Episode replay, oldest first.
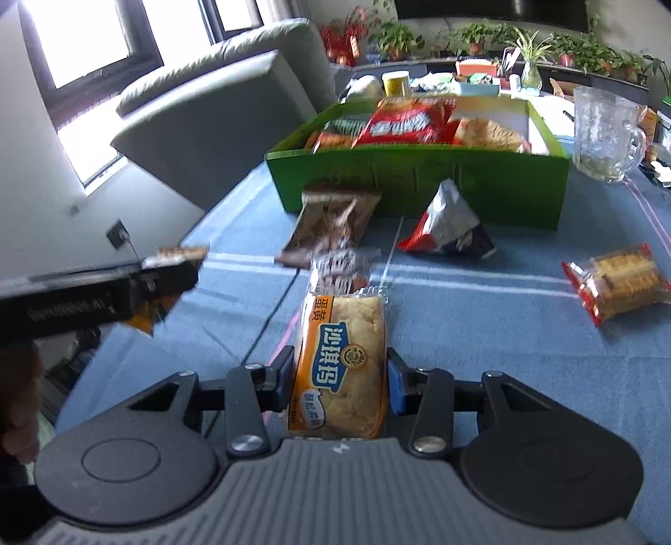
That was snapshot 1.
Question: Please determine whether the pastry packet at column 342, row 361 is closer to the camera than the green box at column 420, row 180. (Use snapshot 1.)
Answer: Yes

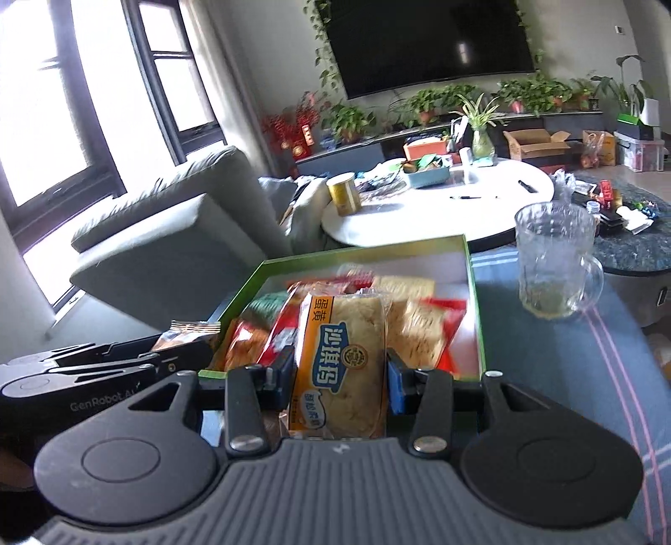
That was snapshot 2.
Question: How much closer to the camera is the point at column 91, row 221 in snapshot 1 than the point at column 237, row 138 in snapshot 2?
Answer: 1.242m

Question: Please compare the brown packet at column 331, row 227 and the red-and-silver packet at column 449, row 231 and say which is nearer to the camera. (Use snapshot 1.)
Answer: The red-and-silver packet

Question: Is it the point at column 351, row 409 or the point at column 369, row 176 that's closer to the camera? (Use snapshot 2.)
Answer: The point at column 351, row 409

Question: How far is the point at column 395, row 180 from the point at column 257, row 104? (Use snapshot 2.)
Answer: Roughly 1.818m

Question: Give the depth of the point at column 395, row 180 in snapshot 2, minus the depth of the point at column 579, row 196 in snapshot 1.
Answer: 0.781m

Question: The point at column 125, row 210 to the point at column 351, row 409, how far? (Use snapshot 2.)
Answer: Roughly 0.694m

